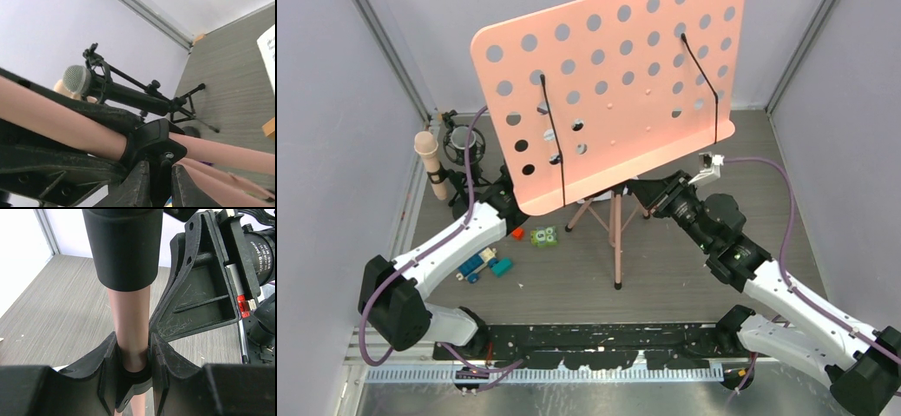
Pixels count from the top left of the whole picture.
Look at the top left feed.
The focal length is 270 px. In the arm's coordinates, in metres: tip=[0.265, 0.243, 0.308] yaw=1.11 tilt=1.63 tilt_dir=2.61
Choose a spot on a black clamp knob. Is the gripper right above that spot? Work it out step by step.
Black clamp knob: pixel (161, 148)
Where the gripper would land: (160, 170)
Offset right in the picture ≈ 0.007 m
Offset up in the picture ≈ 0.008 m
Picture right, in the arm's axes = (cos(yaw), sin(yaw)) = (cos(1.11), sin(1.11)) = (0.445, 0.896)
Picture up, in the arm's axes = (-sin(yaw), cos(yaw)) = (-0.896, 0.445)
Move = offset right × picture right + offset up × picture up = 0.007 × (0.445, 0.896) + 0.008 × (-0.896, 0.445) = (-0.004, 0.010) m
Goal = tip + move = (0.265, 0.243) + (-0.004, 0.010) = (0.261, 0.253) m
Length of the move = √((-0.004)² + 0.010²) = 0.011 m
Lined up (within 0.02 m)? 0.011 < 0.02, so yes
